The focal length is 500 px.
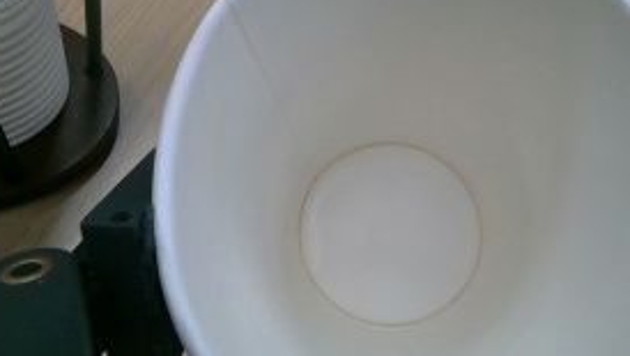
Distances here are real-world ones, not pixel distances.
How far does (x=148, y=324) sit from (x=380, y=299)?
0.056m

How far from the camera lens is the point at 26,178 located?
0.210 metres

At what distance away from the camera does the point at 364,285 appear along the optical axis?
0.115 meters

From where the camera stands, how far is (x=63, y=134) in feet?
0.735

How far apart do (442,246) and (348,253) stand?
0.022 m

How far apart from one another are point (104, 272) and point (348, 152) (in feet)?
0.196

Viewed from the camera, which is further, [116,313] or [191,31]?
[191,31]

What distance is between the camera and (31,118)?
0.694 ft

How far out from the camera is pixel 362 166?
0.117 meters

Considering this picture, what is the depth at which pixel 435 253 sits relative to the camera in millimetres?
112

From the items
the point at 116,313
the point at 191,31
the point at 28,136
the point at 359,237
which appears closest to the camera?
the point at 116,313

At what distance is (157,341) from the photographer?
0.251 ft

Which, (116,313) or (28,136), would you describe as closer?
(116,313)

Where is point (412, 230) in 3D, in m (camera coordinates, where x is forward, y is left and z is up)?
(0.115, -0.023, -0.012)

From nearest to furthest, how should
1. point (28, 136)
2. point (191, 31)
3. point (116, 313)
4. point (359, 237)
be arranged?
1. point (116, 313)
2. point (359, 237)
3. point (28, 136)
4. point (191, 31)

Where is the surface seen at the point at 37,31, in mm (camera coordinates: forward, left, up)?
(191, 104, 56)

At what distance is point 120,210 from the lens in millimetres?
73

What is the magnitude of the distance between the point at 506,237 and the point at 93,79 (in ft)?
0.706

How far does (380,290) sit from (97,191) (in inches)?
6.22

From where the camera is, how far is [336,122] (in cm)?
10.0

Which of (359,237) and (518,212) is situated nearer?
(518,212)

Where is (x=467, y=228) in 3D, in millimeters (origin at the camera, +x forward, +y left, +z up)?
(109, -34, -11)
